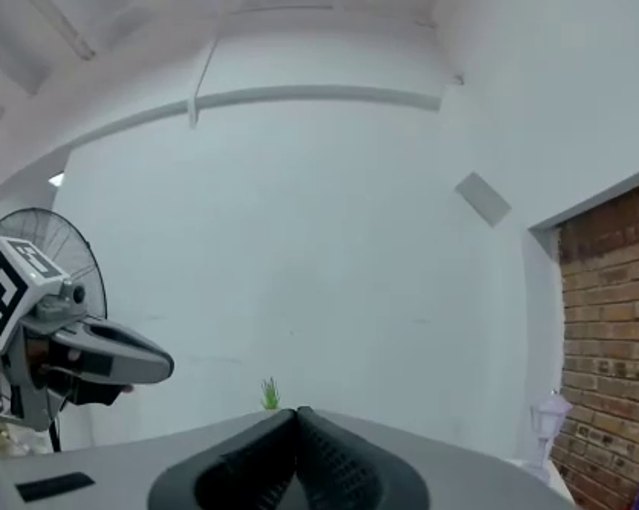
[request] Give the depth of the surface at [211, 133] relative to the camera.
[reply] 45.2 inches
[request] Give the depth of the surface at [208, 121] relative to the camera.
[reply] 46.2 inches
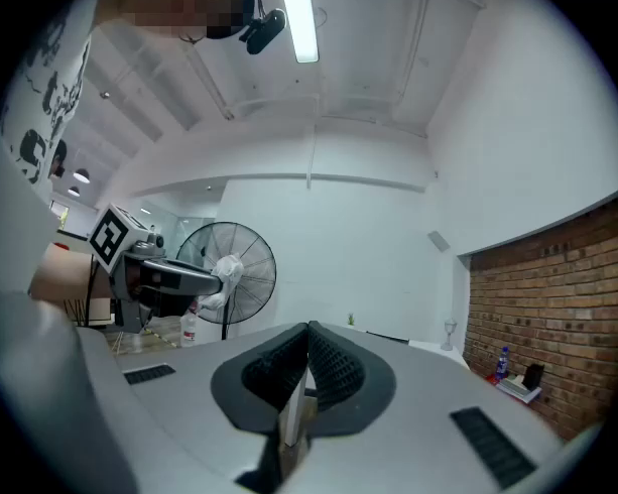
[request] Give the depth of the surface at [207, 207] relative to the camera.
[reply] 131.3 inches
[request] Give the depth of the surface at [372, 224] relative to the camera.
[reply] 60.8 inches
